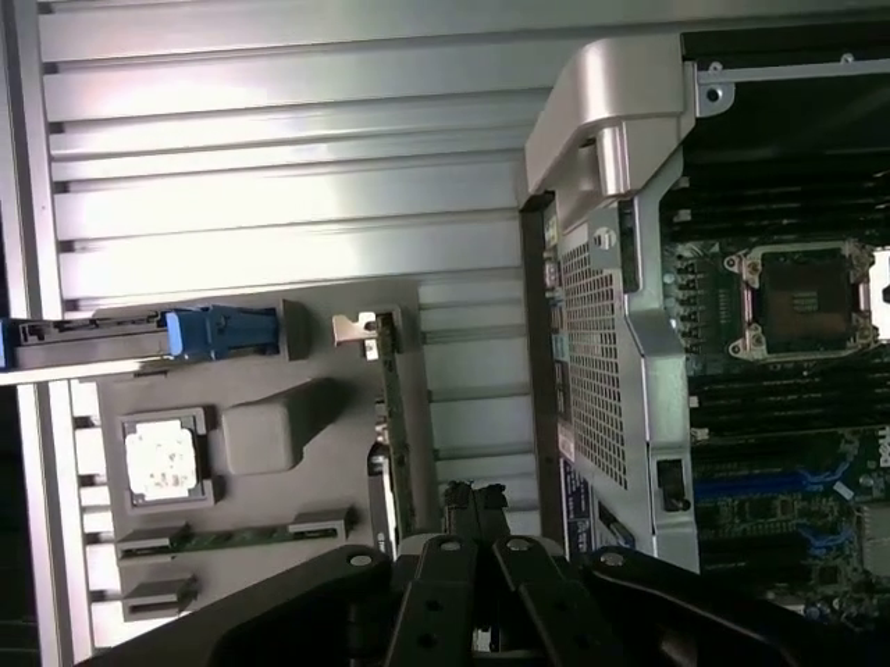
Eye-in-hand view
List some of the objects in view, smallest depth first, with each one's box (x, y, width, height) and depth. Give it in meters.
1. cpu processor: [122, 409, 94, 104]; 0.348 m
2. green motherboard: [662, 164, 228, 465]; 0.352 m
3. cpu processor: [723, 242, 153, 119]; 0.352 m
4. gray foam tray: [99, 281, 339, 328]; 0.367 m

